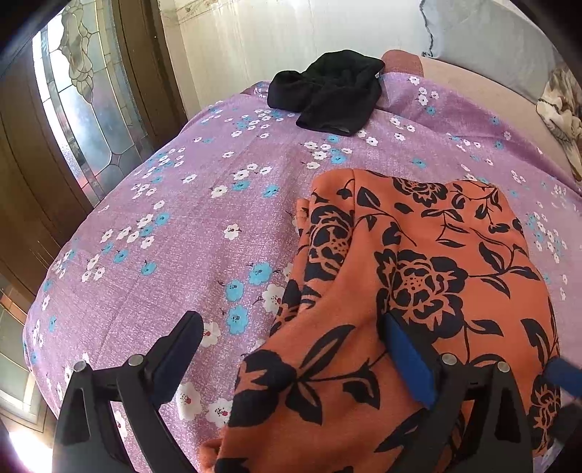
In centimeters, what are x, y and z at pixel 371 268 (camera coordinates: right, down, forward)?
(4.2, 0.9, 11.1)

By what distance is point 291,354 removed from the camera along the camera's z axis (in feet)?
0.250

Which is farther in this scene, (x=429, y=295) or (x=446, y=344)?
(x=429, y=295)

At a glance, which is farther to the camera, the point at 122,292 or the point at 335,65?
the point at 335,65

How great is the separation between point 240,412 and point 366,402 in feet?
0.166

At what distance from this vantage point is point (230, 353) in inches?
5.53

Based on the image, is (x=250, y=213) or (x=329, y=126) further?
(x=329, y=126)

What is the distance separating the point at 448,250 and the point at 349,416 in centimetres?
13.0

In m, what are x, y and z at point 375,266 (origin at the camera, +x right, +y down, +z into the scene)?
(0.045, 0.009, 0.112)

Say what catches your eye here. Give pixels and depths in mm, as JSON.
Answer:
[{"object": "black garment", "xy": [327, 91], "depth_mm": 365}]

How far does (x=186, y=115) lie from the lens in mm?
837

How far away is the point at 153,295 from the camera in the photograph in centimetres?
17.7

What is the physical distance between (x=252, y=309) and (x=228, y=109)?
0.589 metres

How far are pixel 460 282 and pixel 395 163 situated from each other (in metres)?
0.235

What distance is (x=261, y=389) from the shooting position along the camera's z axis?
0.218ft

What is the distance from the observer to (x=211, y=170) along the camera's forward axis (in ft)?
1.061

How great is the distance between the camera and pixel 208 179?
0.305m

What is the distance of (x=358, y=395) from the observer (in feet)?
0.242
